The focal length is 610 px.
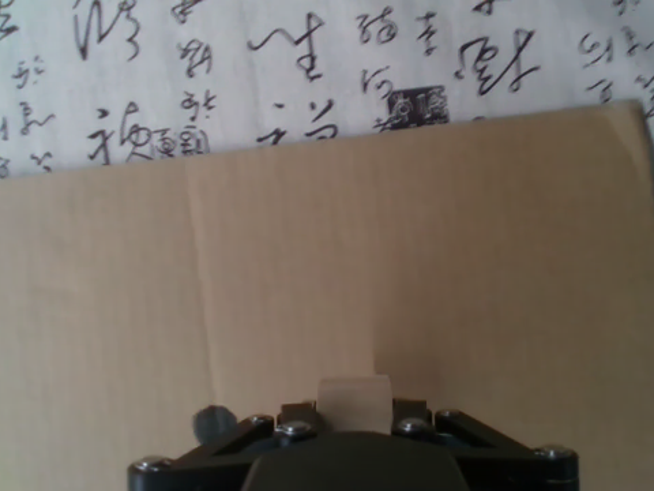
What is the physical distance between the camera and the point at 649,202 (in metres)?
0.295

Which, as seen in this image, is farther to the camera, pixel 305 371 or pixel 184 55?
pixel 184 55

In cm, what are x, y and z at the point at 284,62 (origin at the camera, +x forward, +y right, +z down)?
(31.5, -2.2, -9.3)

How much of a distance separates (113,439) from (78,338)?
0.051 m

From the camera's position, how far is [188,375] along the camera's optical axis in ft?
0.991

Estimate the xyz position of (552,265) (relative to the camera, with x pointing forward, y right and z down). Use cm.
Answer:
(29.5, 11.0, 1.0)

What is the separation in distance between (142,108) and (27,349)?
13.0cm

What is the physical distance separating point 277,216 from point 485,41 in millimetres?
138

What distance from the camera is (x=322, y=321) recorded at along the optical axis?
0.300 metres

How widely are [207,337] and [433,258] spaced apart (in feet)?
0.382

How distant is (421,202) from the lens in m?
0.301

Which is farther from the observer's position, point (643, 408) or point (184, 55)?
point (184, 55)

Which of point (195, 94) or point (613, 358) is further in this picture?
point (195, 94)

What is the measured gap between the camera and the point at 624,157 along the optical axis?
0.975ft

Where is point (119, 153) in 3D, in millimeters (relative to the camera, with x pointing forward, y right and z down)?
(317, -104, -46)

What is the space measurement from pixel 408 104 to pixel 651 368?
176mm

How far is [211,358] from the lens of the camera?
30.2 centimetres

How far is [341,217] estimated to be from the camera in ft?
0.994

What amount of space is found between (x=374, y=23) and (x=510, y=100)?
0.080m

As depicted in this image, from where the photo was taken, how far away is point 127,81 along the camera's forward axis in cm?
32.0

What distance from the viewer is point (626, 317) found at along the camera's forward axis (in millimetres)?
292
